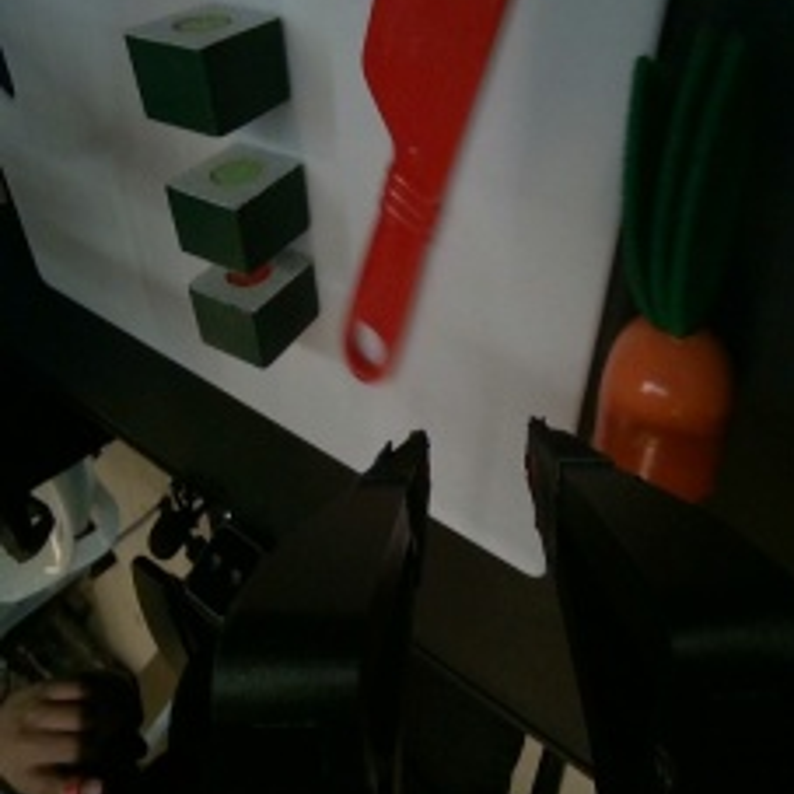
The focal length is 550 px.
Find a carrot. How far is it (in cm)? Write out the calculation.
Location: (659, 400)
Endpoints: (598, 392), (723, 424)
Size in pixels = √((723 − 598)² + (424 − 392)²) = 129 px
Real size ≈ 3.5 cm
Distance = focal length × real size ÷ size in pixels = 550 × 3.5 ÷ 129 = 14.9 cm
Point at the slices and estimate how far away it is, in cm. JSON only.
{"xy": [239, 197], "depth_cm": 18.3}
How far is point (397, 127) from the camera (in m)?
0.18
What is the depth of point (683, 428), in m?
0.15
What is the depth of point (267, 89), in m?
0.18
